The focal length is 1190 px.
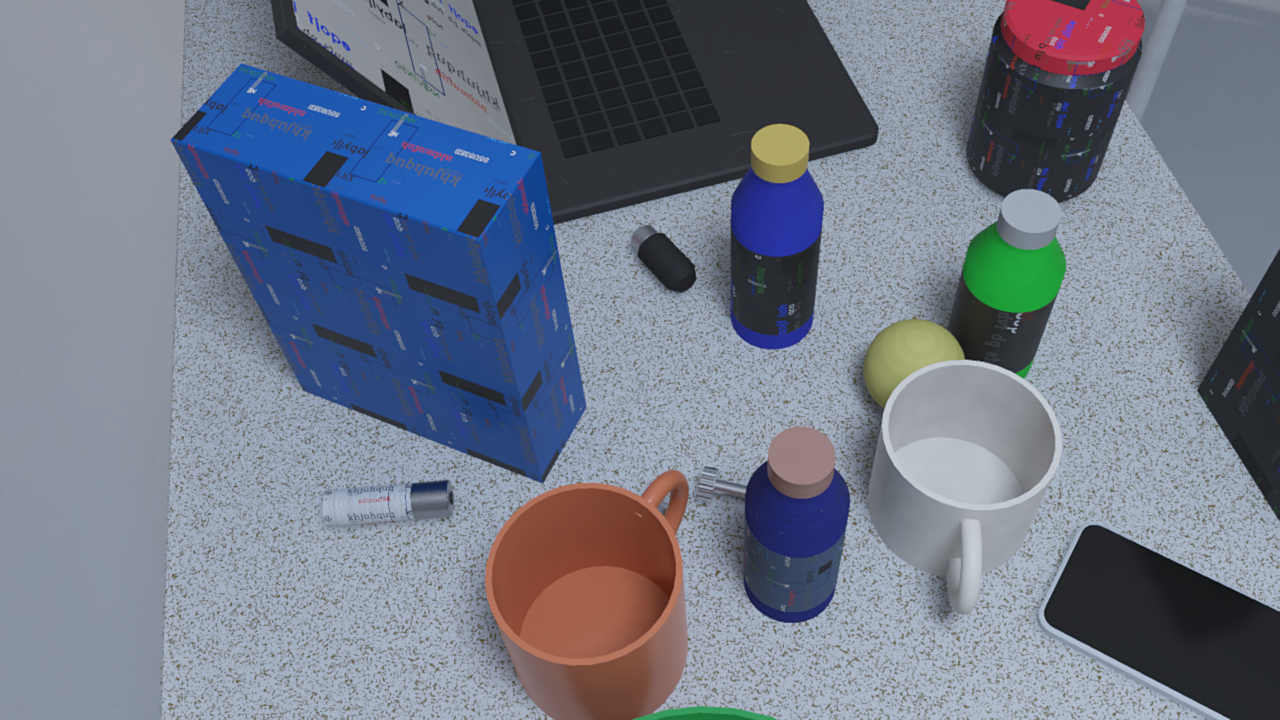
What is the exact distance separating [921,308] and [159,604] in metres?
1.044

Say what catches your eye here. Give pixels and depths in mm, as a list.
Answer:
- mug [963,459]: 668 mm

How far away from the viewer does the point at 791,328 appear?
709mm

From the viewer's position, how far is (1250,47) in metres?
1.825

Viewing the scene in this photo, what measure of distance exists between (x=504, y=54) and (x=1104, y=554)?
1.762 ft

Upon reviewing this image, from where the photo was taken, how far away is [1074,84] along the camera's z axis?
0.689 m

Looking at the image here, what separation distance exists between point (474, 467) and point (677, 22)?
39.0 cm

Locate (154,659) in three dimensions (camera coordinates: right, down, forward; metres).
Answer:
(-0.555, 0.343, 1.361)

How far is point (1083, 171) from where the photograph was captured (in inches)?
29.58

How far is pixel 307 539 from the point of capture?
0.669 metres

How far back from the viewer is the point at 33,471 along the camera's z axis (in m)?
1.517

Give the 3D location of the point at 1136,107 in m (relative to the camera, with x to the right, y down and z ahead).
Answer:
(0.678, -0.345, 1.624)

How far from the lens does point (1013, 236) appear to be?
60.8cm

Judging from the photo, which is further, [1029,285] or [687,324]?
[687,324]

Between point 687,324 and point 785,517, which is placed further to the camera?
point 687,324

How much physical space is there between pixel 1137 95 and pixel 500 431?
1.281 metres

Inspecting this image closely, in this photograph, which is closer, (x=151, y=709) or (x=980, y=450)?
(x=980, y=450)

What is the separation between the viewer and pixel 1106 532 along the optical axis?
0.633 metres
